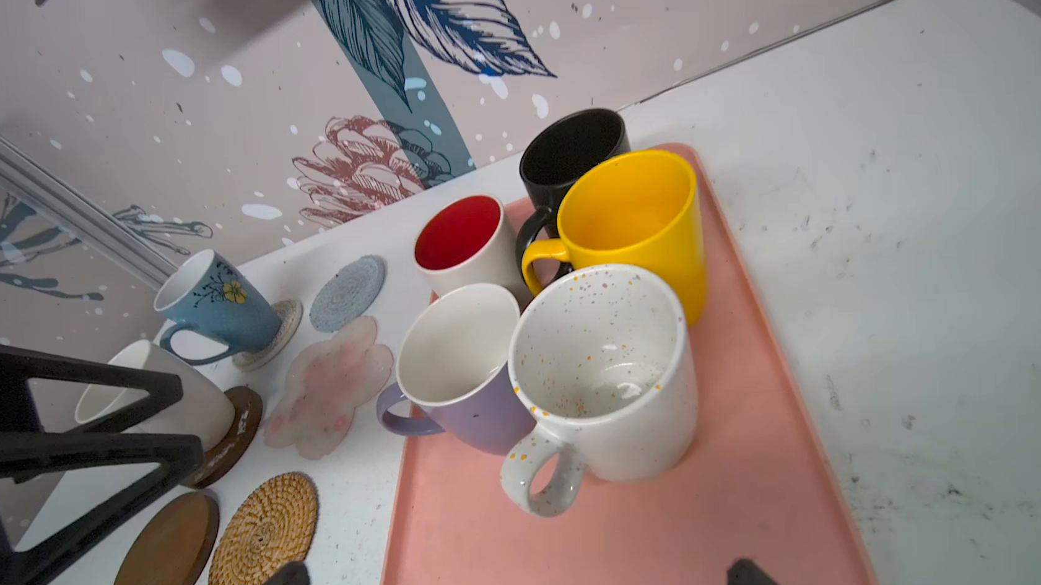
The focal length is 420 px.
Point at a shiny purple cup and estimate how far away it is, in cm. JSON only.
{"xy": [452, 357], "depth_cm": 29.7}
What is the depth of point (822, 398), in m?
0.24
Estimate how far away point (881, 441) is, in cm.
21.5
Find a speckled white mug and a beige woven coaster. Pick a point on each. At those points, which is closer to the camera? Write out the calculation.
Speckled white mug: pixel (601, 362), depth ≈ 28.8 cm
Beige woven coaster: pixel (267, 538), depth ≈ 34.9 cm
Depths: 28.8 < 34.9
Closer to the camera: speckled white mug
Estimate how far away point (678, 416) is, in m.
0.20
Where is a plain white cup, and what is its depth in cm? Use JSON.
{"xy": [200, 414], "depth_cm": 41.3}
